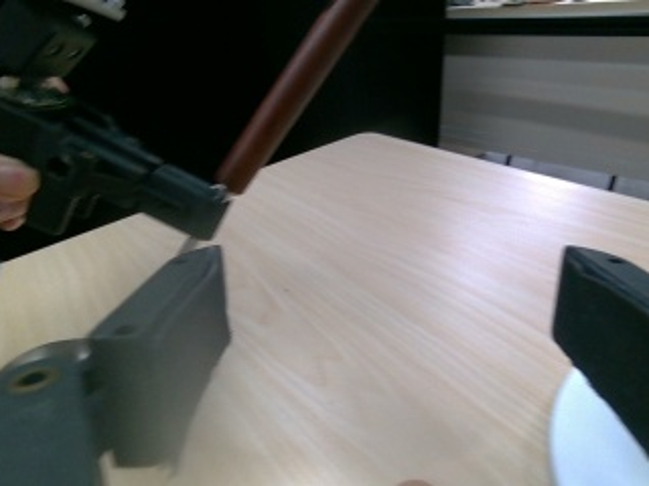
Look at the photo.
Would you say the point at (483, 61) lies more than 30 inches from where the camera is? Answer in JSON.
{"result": true}
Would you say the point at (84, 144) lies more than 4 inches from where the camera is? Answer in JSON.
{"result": true}
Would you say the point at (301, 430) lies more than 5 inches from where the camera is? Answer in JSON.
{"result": true}
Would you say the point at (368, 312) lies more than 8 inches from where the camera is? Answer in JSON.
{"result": true}
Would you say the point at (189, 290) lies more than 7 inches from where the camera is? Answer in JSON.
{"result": false}
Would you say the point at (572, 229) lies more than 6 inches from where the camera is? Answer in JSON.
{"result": true}
